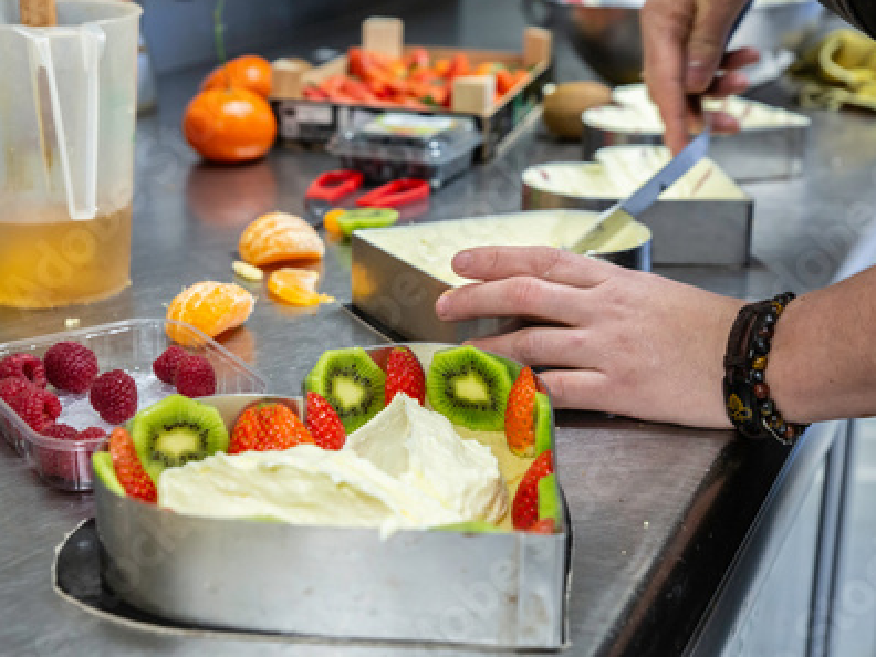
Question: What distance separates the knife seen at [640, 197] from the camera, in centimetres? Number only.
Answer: 114.6

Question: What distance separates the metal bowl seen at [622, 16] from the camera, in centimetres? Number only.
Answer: 162.4

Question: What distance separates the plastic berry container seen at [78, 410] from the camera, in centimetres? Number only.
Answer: 97.0

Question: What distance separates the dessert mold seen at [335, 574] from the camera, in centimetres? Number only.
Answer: 80.6

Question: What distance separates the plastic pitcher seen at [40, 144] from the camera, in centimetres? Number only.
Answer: 107.7

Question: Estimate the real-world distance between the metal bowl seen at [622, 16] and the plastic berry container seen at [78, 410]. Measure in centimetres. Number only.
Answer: 78.6

